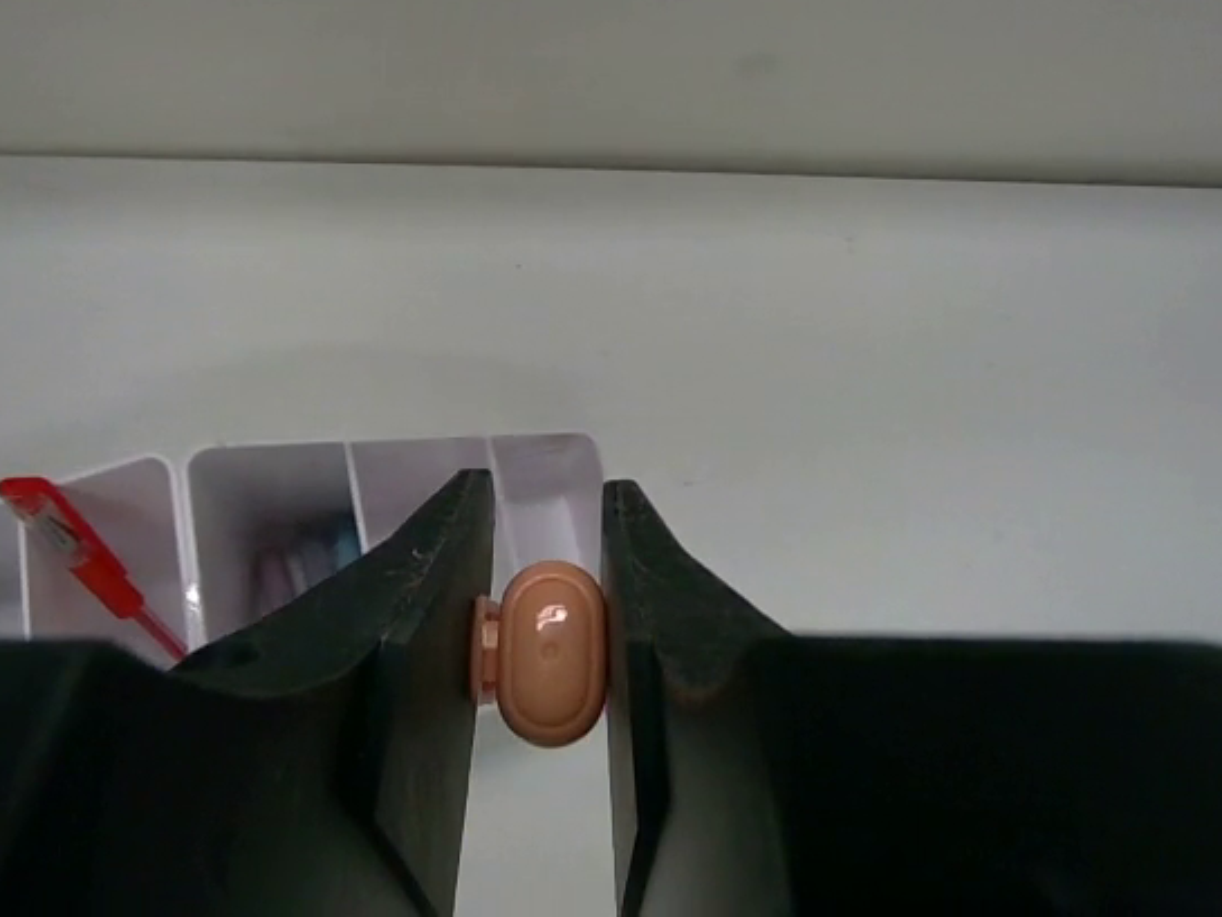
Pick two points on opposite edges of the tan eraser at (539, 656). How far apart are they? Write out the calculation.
Actual size: about 2.2 cm
Edge pixels: (539, 563), (539, 743)
Size in the image = 743 - 563 = 180 px
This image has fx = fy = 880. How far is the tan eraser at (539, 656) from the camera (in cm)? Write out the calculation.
Depth = focal length * actual size / size in the image = 880 * 2.2 / 180 = 10.8 cm
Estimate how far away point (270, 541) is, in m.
0.35
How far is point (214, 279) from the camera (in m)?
0.41
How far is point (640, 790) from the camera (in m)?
0.07
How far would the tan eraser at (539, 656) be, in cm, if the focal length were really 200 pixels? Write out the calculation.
Depth = focal length * actual size / size in the image = 200 * 2.2 / 180 = 2.4 cm
